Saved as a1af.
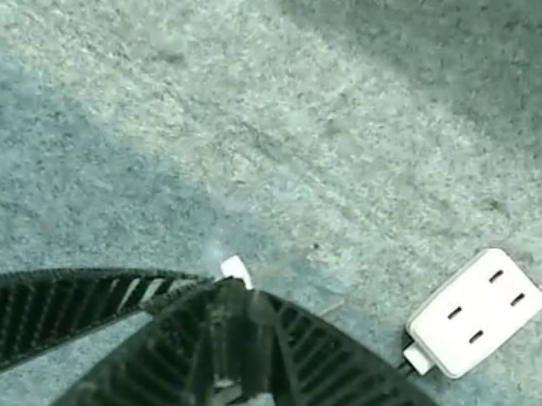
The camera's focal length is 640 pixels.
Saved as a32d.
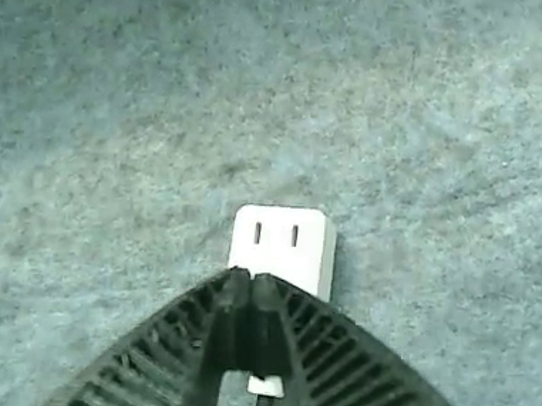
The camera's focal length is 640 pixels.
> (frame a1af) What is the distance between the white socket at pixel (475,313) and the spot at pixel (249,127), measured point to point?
Estimated: 117 millimetres.
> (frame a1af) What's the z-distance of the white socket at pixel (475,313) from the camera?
Approximately 255 millimetres.
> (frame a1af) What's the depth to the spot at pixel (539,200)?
Close to 261 millimetres.
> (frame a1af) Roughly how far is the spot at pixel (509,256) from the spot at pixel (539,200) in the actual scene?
It's about 26 millimetres.
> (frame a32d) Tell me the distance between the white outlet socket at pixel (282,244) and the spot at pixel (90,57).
It comes to 115 millimetres.
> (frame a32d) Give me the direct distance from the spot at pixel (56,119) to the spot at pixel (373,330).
approx 141 millimetres
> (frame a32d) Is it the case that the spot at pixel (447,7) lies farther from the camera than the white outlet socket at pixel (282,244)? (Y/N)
Y.
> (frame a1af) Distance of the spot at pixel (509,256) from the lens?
It's about 263 millimetres away.
